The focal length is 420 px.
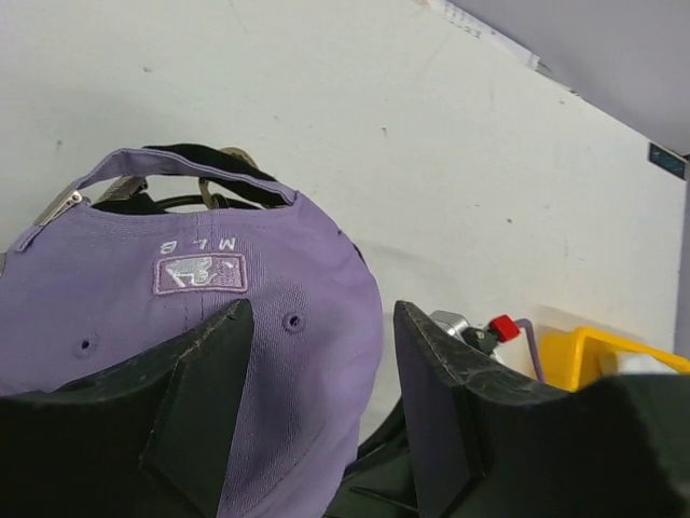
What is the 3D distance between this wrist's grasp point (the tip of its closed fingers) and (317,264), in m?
0.033

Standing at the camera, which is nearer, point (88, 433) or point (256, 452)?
point (88, 433)

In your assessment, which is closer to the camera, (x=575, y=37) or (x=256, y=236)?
(x=256, y=236)

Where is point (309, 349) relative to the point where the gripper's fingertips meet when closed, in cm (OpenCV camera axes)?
(-0.5, 1.6, 1.3)

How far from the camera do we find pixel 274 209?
0.578 feet

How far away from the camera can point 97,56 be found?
1.186ft

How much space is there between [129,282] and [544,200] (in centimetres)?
56.6

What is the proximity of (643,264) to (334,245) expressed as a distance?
0.675 meters

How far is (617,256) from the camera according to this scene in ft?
2.087

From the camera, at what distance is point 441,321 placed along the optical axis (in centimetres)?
32.8

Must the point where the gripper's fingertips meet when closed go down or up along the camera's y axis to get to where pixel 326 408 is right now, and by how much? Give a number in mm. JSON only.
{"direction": "down", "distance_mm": 39}

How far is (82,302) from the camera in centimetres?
15.2

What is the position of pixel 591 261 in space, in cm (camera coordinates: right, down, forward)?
(37.0, -0.2, 61.1)

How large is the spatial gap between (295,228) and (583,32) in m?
0.568

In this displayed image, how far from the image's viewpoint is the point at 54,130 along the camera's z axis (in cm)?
34.6

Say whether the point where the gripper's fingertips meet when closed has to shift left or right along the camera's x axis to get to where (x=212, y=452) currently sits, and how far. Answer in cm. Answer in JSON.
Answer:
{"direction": "left", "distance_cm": 2.5}

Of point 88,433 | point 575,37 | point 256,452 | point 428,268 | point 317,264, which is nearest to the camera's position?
point 88,433

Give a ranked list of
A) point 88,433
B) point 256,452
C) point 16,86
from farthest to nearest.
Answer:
1. point 16,86
2. point 256,452
3. point 88,433

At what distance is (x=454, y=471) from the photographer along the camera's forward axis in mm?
71

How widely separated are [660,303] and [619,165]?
23.4 centimetres

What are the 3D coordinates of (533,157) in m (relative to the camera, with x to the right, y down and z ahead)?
(0.267, -0.144, 0.572)

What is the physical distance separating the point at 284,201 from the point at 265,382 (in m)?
0.084

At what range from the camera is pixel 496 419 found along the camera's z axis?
2.01 inches

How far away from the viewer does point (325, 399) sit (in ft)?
0.533

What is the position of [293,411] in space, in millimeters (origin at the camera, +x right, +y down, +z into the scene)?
(-16, 55, 157)

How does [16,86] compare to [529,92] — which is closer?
[16,86]

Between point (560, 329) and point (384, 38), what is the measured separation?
0.441m
